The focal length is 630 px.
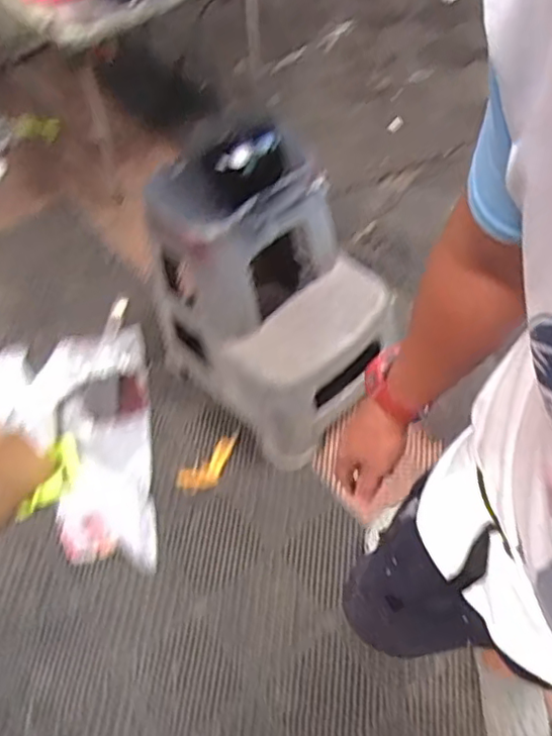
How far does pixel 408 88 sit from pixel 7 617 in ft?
7.005

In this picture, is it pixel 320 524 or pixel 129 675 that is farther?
pixel 320 524

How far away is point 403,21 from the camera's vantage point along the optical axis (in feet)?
8.422

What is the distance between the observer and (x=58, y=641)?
1.372m

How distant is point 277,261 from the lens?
5.601 ft

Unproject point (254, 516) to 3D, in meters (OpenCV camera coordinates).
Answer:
(-0.050, 0.345, 1.482)

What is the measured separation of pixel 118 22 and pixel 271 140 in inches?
27.94

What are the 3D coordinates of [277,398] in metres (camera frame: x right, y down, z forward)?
(0.004, 0.065, 1.368)

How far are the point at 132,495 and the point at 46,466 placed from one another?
0.231 meters

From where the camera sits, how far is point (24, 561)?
1464 mm

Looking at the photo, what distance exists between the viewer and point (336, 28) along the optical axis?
8.149 ft

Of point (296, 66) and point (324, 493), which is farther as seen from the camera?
point (296, 66)

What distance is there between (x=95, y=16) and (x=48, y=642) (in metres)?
1.485

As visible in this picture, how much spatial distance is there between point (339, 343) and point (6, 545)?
88.8 cm

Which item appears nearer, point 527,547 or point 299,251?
point 527,547

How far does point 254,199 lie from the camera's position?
1201mm

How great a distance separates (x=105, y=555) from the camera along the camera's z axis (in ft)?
4.770

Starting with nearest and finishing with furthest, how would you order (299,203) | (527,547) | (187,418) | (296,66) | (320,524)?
1. (527,547)
2. (299,203)
3. (320,524)
4. (187,418)
5. (296,66)

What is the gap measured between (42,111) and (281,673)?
7.273 feet

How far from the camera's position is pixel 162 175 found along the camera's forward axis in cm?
123.3

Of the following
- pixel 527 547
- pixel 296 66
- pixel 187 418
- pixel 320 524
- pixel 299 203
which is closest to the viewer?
pixel 527 547

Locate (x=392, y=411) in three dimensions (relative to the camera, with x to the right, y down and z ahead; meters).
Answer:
(0.116, 0.043, 0.625)

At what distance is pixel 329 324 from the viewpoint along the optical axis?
1397mm
